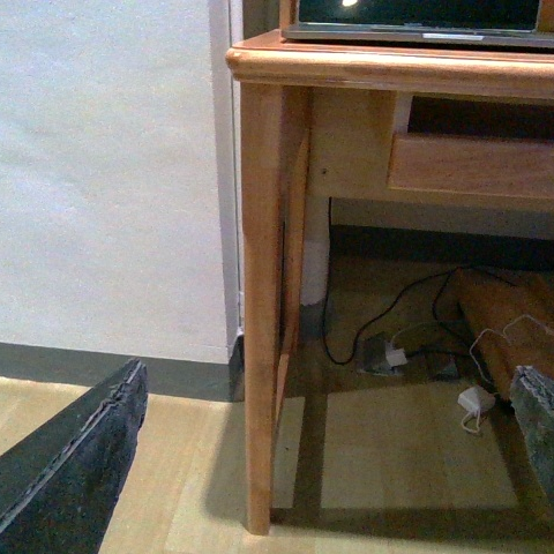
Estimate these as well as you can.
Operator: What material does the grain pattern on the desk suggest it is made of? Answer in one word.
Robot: Wood
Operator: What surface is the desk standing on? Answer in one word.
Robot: Floor
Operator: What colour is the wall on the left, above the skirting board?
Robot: The wall is white.
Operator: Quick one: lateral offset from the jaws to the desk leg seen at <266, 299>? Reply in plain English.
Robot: With respect to the gripper tips, the lateral displacement of the desk leg seen at <266, 299> is 3.2 centimeters left.
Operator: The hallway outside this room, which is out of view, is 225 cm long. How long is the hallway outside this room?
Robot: The hallway is 225 cm long.
